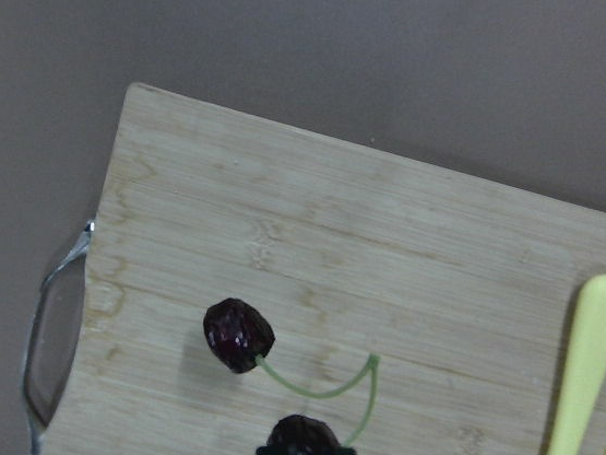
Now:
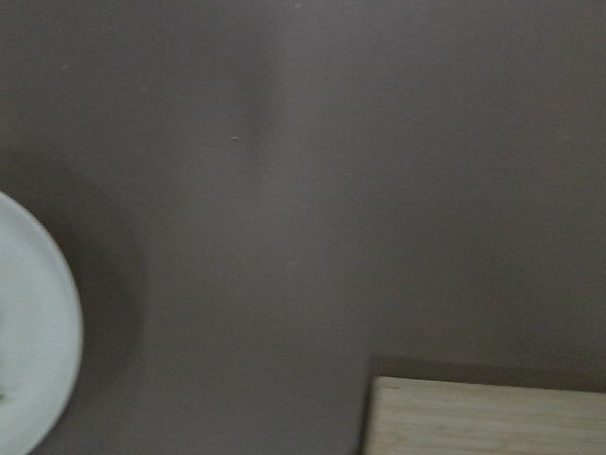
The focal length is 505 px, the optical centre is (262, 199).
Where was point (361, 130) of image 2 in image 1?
out of view
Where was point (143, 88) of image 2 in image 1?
out of view
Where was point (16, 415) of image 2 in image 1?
out of view
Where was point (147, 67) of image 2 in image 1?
out of view
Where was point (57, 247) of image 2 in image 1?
out of view
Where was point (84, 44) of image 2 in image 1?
out of view
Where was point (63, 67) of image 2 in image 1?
out of view
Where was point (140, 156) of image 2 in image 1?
out of view
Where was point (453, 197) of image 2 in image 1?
out of view
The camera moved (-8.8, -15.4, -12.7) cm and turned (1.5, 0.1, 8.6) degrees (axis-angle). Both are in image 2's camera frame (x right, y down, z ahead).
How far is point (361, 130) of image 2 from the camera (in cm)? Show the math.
Same point in image 1: out of view, so can't triangulate
Estimated depth ≈ 35.1 cm
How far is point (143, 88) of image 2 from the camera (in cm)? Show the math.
Same point in image 1: out of view, so can't triangulate
Estimated depth ≈ 34.3 cm
